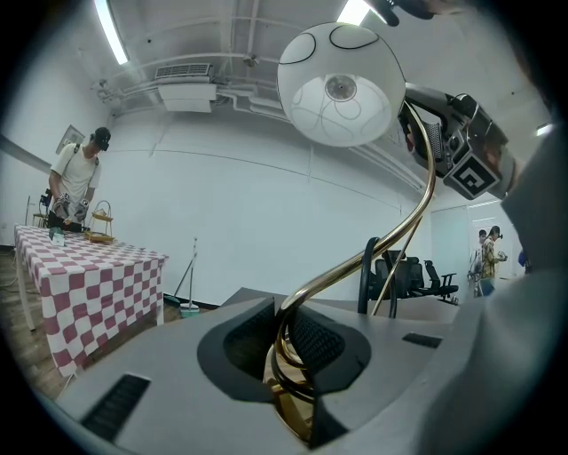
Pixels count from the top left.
If I'm looking through this camera, how far away is the spot at pixel (226,117), in m?

1.77 meters

What distance separates the spot at pixel (174,204) from the camera, in m?

1.49 meters

In three-dimensional space, how far apart are the spot at pixel (219,259) and the spot at pixel (228,201), in m?

0.76 meters

If you measured straight from the spot at pixel (174,204) to the spot at pixel (314,189) with a ruler, what would you get, in m?

2.03 meters

